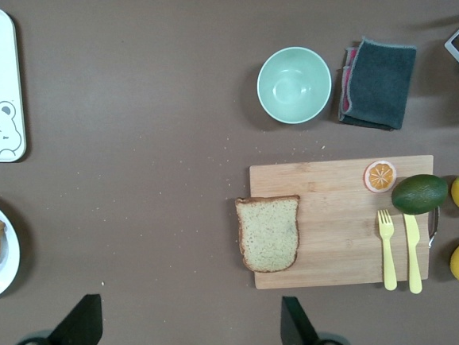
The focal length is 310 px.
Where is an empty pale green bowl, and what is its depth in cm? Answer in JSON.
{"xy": [293, 85], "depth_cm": 52.9}
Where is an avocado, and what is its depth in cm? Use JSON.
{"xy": [419, 193], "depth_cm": 49.8}
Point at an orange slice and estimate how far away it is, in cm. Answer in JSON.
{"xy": [379, 176], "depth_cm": 54.7}
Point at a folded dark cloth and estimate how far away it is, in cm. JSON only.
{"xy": [379, 83], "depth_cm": 52.3}
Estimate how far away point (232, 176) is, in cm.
57.6
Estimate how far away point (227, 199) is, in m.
0.584
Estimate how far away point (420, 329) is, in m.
0.611
